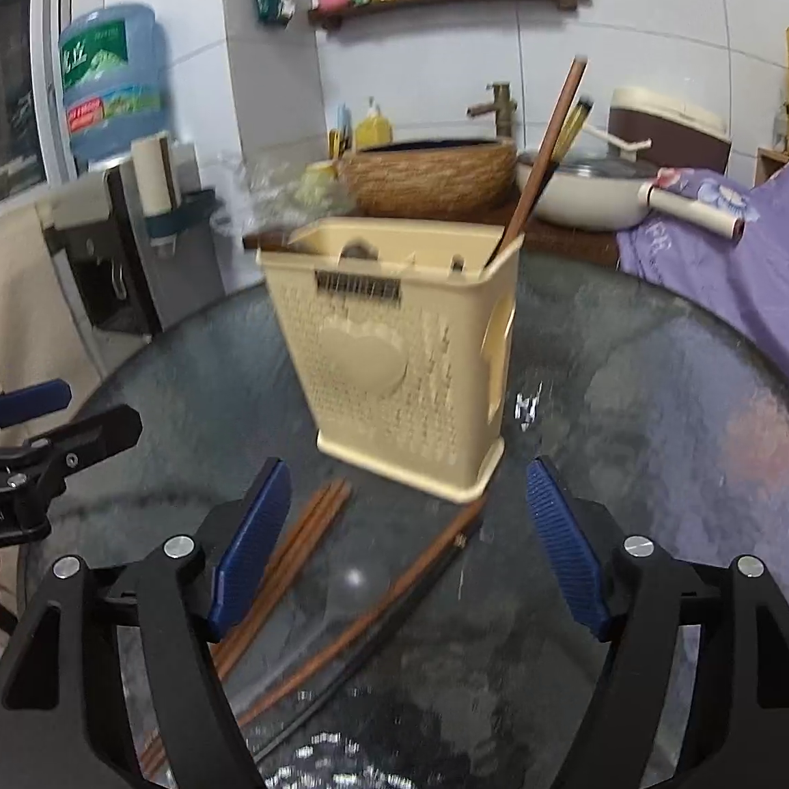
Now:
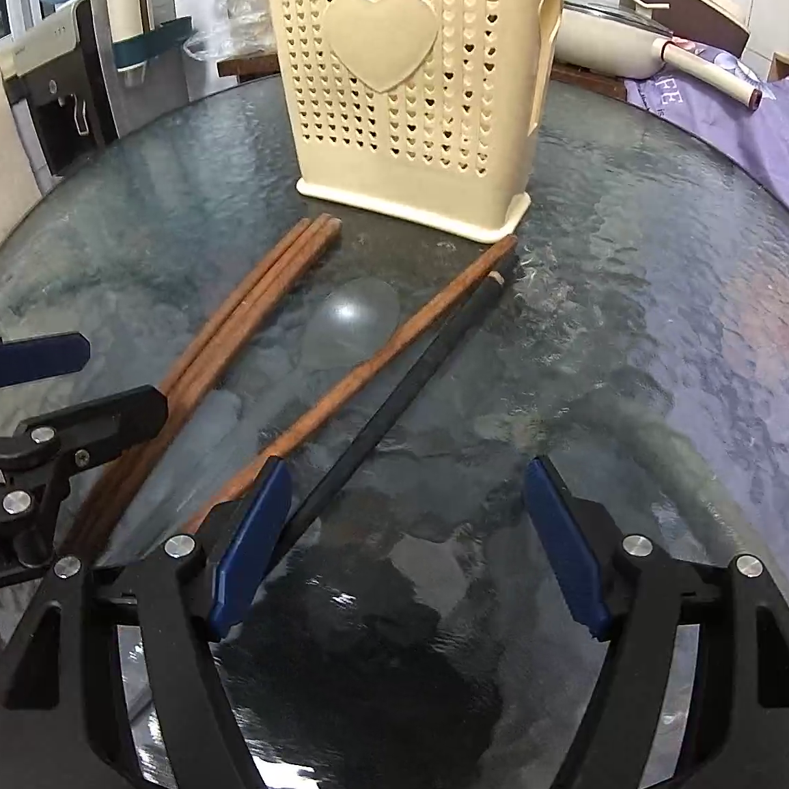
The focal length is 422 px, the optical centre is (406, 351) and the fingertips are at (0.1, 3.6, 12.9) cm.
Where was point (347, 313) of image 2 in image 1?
[356, 578]
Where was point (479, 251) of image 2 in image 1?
[456, 511]
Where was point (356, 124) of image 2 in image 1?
[356, 408]
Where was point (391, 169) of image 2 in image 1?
[386, 444]
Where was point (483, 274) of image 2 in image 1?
[454, 538]
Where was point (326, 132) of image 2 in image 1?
[333, 407]
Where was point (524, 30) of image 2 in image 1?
[472, 359]
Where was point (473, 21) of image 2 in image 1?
[431, 353]
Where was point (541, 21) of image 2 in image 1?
[488, 338]
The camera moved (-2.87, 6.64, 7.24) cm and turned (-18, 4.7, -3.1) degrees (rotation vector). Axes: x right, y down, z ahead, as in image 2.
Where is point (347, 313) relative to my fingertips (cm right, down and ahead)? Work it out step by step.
Same point in image 1: (356, 578)
Lens distortion: too large to triangulate
Depth by eye ≈ 15.8 cm
Right of the camera = (x - centre x) × depth / focal length = (347 - 406) × 15.8 / 422 = -2.2 cm
Down from the camera = (y - centre y) × depth / focal length = (313 - 351) × 15.8 / 422 = -1.4 cm
From the fingertips = (right, down, depth) - fingertips = (-2.2, -1.4, 15.8) - (0.1, 3.6, 12.9) = (-2.3, -5.0, 2.9) cm
Would the fingertips close on that exact spot? no
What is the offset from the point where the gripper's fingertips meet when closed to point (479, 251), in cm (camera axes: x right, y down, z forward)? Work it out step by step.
Same point in image 1: (456, 511)
Lens distortion: too large to triangulate
Depth by eye ≈ 20.2 cm
Right of the camera ≈ 3.6 cm
Down from the camera ≈ -5.0 cm
From the fingertips = (right, down, depth) - fingertips = (3.6, -5.0, 20.2) - (0.1, 3.6, 12.9) = (3.5, -8.6, 7.3) cm
Would the fingertips close on that exact spot? no
